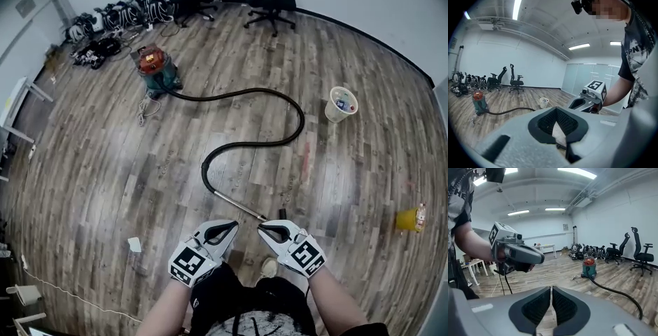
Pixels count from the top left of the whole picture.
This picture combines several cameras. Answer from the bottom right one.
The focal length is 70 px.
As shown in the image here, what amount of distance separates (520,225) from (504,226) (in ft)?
16.345

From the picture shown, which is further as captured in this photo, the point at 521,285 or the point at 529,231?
the point at 529,231

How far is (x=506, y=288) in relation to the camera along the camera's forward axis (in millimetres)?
1271

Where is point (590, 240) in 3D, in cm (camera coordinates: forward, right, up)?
(361.0, 224.1, 68.8)

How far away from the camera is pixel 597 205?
8.397 feet

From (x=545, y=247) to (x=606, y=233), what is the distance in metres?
3.125

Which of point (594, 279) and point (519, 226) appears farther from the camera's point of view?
point (519, 226)

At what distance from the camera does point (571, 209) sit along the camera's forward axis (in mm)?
3981

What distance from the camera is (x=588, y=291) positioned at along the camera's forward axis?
1006 mm

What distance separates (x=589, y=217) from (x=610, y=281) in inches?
140.98

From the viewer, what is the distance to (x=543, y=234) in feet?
15.715

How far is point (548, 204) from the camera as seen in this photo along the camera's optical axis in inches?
139.55

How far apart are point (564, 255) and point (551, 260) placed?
101.2 centimetres

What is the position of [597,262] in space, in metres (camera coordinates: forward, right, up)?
(2.124, 1.631, -0.386)

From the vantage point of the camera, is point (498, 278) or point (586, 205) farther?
point (586, 205)

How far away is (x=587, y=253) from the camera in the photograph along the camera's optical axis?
3204 millimetres

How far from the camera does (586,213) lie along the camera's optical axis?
134.65 inches
